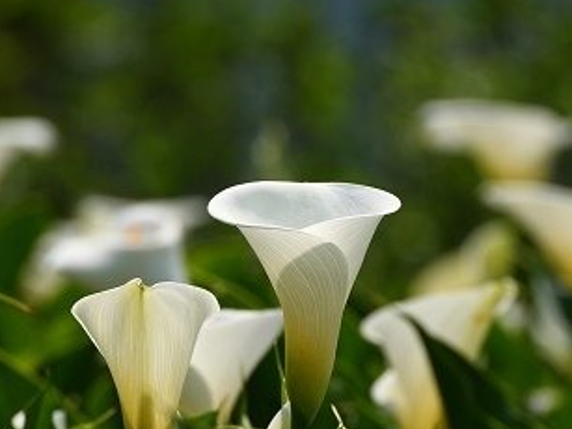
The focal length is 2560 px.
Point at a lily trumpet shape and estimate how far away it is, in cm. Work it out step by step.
Location: (306, 263)
Edge pixels: (302, 185), (313, 416)
Size in pixels = sqrt((313 - 302)**2 + (416 - 185)**2) = 231 px
Actual size ~ 14.2 cm
Depth = focal length * actual size / size in pixels = 2560 * 14.2 / 231 = 157.4 cm
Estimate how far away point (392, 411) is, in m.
2.005
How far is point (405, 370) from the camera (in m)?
1.941
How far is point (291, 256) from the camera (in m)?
1.533
